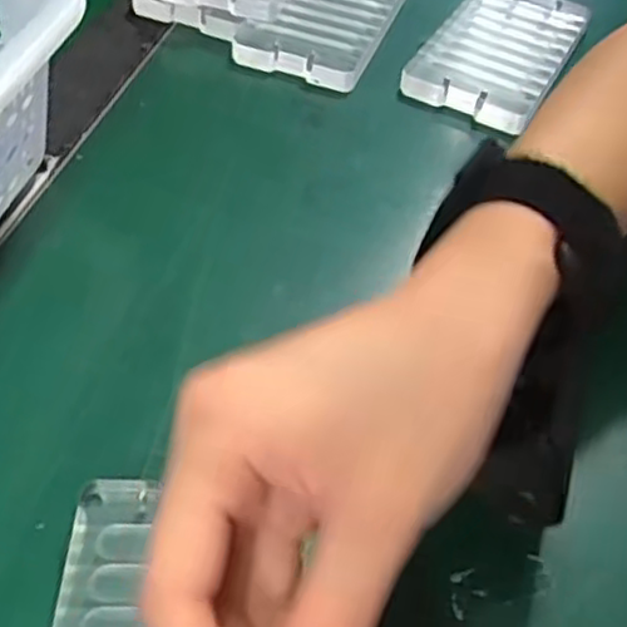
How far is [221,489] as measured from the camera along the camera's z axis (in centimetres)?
16.8

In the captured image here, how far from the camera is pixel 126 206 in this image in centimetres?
36.1

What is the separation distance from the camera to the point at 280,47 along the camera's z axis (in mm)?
412

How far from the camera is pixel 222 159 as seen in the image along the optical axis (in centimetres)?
38.3

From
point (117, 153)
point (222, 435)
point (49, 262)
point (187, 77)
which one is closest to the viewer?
point (222, 435)

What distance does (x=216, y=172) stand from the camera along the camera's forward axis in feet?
1.239

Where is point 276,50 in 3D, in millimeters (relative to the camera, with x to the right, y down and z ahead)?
(-19, -133, 411)

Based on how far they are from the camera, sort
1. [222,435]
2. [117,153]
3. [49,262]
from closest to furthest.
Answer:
[222,435], [49,262], [117,153]

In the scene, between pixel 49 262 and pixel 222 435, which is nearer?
pixel 222 435

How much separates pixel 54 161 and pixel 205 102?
8.1 cm

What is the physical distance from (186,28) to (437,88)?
0.143 m

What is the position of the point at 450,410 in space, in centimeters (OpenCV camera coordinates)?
(2.9, 2.0, 17.6)

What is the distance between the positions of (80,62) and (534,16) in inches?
9.56

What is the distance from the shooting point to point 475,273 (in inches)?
7.70

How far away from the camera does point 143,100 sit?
0.399 meters

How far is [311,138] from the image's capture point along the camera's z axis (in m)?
0.388

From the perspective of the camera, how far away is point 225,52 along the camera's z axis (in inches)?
16.93

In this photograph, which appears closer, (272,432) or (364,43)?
(272,432)

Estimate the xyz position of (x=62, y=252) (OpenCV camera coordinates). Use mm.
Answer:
(-102, -25, 339)

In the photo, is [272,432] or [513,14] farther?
[513,14]

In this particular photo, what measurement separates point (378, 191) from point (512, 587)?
0.180 metres

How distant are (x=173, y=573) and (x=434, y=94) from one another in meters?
0.295
